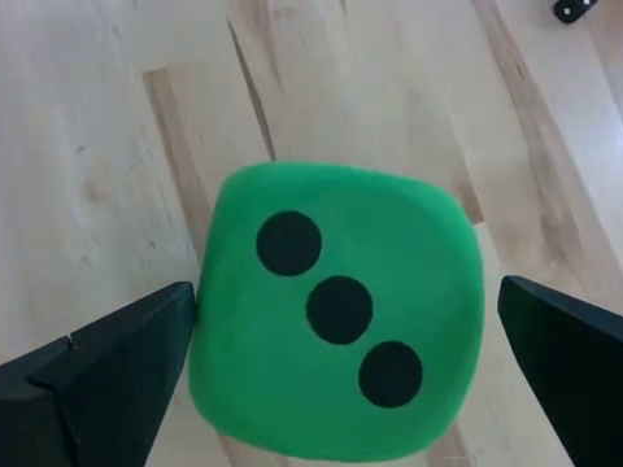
depth from camera for the surface at (338,62)
Report lengths in cm. 19.9
Estimate depth: the surface at (563,393). Report lengths in cm. 8.4
Which of these two is further from the camera: the surface at (151,332), the green die located at (332,350)? green die located at (332,350)
Can you tell how far the surface at (191,59) is from the camera, in cm? 19.2
the depth at the surface at (287,419), in cm? 10.7
What's nearer the camera in this picture, the surface at (604,363) or the surface at (175,363)? surface at (604,363)
For the log: distance between the green die located at (332,350) and the surface at (151,332), in cm? 4.6
Find the real distance, not the image one, between the surface at (287,419) and the surface at (191,59). Report lengths in cm. 16.0
